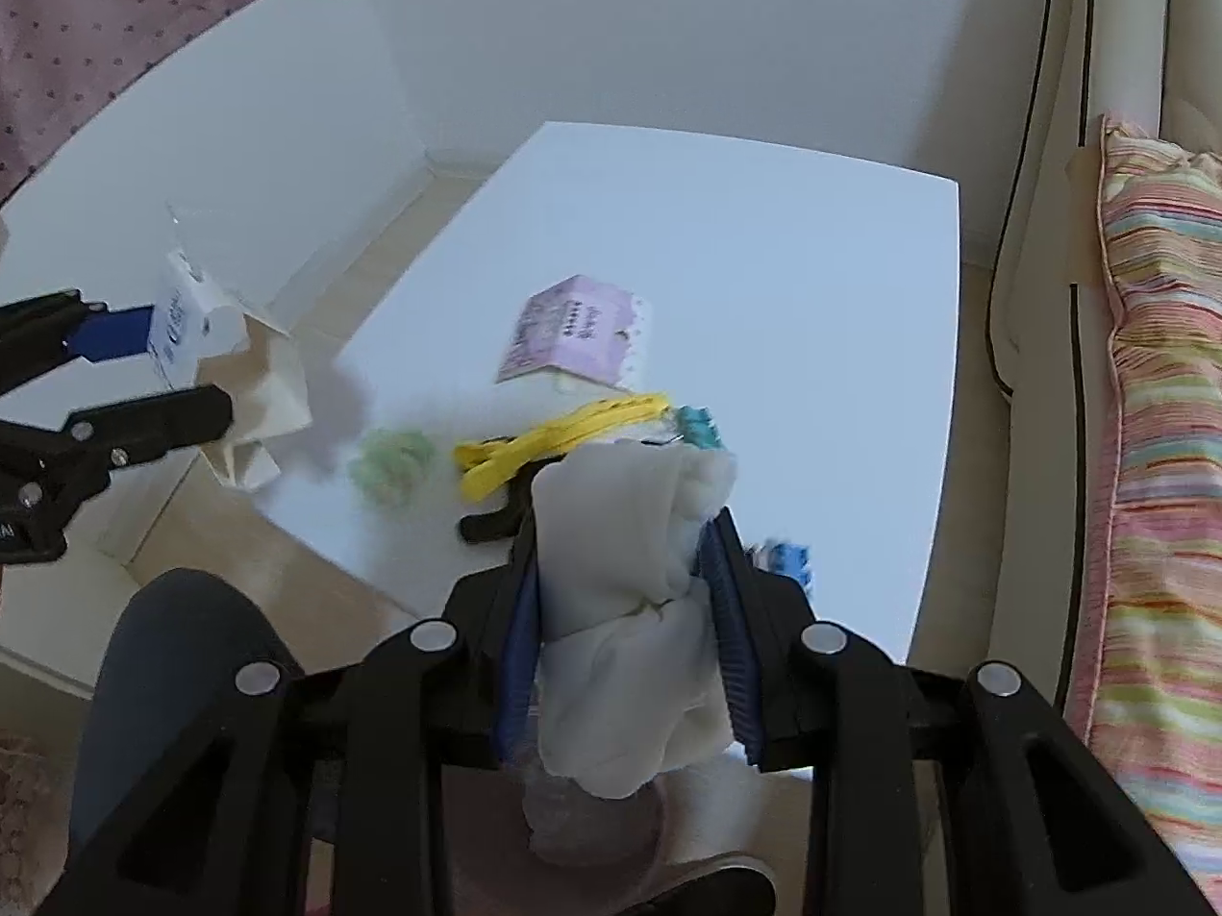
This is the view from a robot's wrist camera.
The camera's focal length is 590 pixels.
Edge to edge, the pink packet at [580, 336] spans 2.9 in.
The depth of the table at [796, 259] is 13.3 in.
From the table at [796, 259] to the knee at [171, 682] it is 17.7 in.
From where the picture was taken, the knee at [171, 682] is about 9.1 in away.
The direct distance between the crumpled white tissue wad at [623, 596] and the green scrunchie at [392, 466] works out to 8.9 in.
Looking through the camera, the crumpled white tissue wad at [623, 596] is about 3.8 in away.
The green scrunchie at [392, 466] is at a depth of 11.3 in.
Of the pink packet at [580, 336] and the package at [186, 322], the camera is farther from the pink packet.
